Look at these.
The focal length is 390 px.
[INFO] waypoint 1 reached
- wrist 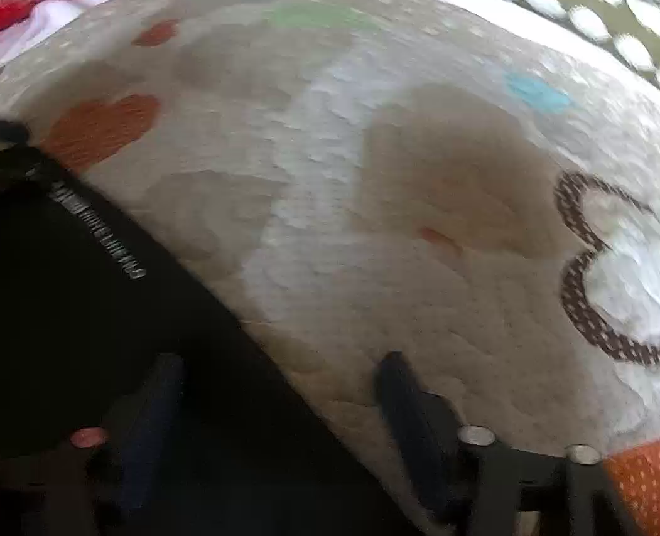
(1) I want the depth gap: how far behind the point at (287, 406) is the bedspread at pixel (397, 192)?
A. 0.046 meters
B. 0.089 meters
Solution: A
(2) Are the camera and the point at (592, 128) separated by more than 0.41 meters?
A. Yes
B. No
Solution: B
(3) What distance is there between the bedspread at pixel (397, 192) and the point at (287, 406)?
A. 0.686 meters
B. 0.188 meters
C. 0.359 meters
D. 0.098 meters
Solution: D
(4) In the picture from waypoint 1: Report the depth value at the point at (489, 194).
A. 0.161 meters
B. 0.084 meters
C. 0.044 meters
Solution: A
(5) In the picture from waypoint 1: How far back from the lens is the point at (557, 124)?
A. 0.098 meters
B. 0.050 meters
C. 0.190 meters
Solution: C
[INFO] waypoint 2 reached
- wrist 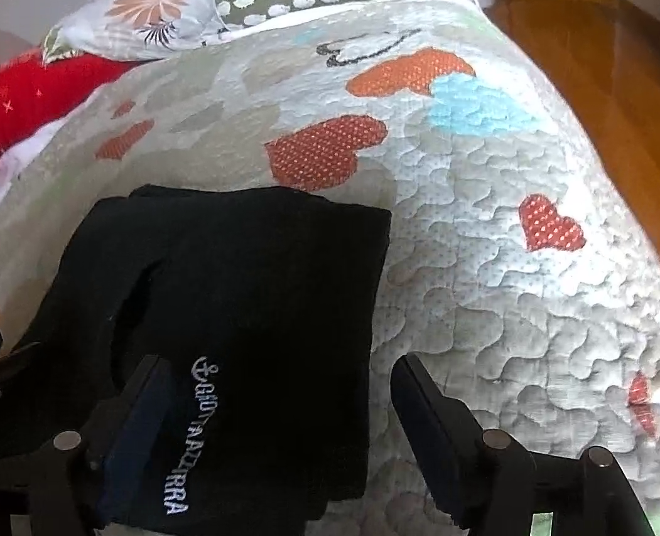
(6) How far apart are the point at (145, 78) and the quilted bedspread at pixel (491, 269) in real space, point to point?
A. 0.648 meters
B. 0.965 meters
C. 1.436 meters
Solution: A
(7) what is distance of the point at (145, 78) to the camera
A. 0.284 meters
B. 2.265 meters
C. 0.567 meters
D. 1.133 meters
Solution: C
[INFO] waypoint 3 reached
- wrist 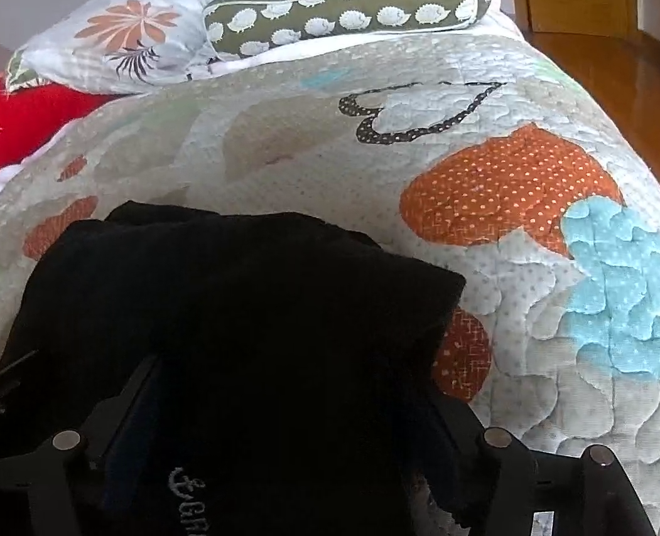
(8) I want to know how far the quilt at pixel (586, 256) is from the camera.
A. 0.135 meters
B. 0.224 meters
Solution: A
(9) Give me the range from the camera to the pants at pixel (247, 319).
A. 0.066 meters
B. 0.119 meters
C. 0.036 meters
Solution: B
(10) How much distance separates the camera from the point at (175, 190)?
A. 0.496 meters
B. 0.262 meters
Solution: B
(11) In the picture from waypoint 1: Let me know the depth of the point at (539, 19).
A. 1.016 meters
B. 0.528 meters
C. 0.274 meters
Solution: C
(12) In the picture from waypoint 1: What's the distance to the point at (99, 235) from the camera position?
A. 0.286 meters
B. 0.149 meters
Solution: B
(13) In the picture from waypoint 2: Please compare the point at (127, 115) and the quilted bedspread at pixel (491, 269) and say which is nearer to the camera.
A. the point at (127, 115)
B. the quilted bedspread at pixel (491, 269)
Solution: B
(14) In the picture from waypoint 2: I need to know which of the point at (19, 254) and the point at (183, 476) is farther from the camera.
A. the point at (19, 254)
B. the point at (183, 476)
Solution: A
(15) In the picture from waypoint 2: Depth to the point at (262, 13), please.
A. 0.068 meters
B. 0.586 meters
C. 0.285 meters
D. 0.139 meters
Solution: B
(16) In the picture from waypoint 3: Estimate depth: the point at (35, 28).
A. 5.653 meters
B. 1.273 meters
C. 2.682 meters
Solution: B
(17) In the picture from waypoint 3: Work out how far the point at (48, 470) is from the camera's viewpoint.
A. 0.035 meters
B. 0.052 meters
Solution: B
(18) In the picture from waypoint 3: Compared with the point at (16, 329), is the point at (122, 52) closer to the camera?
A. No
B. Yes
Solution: A
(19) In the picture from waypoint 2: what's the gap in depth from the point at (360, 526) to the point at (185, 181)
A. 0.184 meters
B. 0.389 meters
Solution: A
